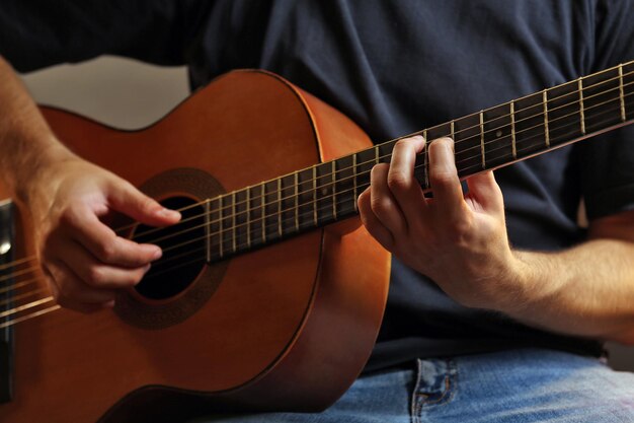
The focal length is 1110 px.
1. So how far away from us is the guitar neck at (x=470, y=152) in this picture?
0.821 m.
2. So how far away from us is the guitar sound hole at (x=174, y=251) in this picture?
0.997 m.
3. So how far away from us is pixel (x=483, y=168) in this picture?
0.815 m.
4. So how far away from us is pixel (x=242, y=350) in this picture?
0.919 m.
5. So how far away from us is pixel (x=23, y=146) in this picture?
1.098 m.
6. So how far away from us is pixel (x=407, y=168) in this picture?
0.810 m.
